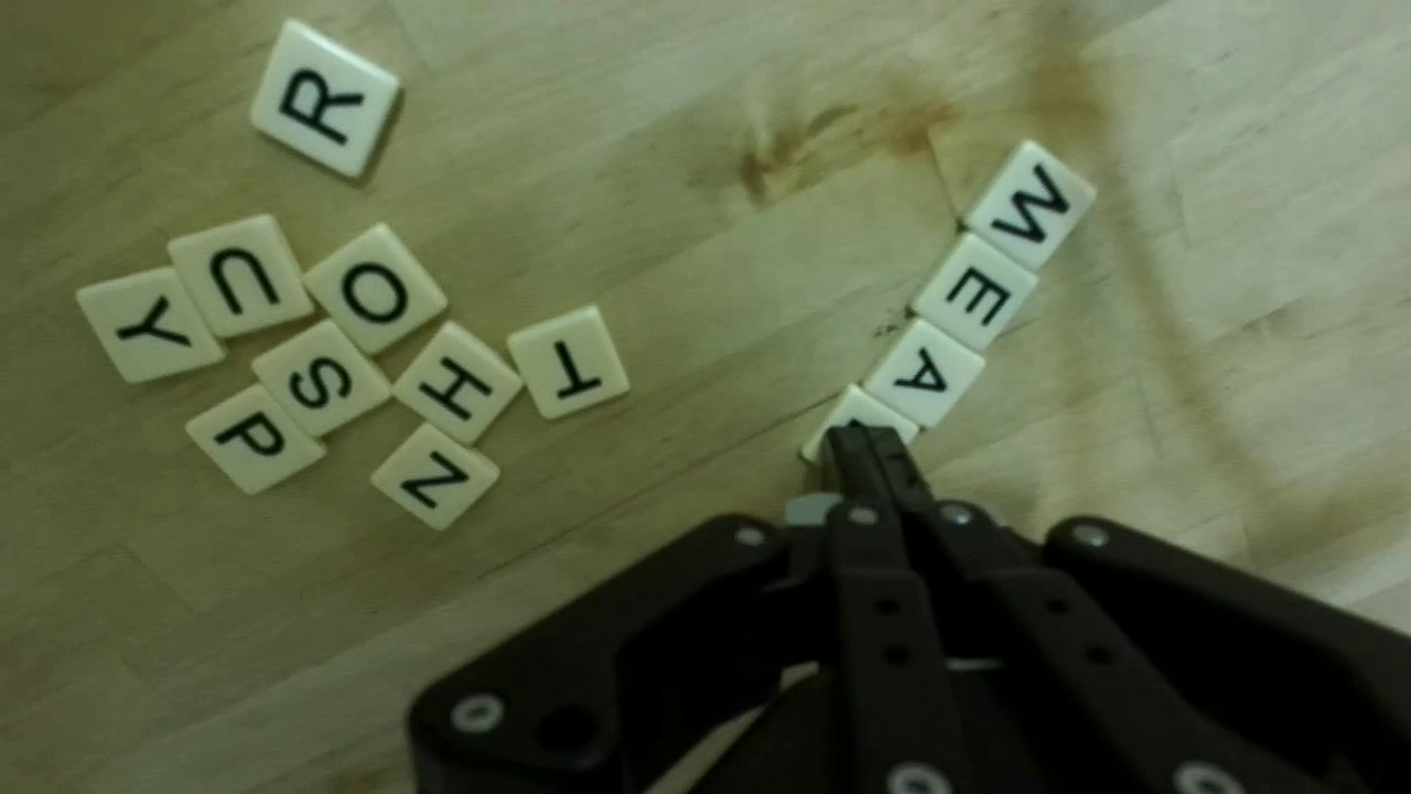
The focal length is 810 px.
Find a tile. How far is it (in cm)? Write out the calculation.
Pixel: (154, 334)
Edge pixels: (123, 277), (177, 371)
Size in the image = sqrt((177 - 123)**2 + (371 - 277)**2) = 108 px
Actual size ~ 1.8 cm
Depth = focal length * actual size / size in the image = 810 * 1.8 / 108 = 13.5 cm
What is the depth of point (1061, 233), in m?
0.159
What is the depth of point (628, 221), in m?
0.151
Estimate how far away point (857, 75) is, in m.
0.144
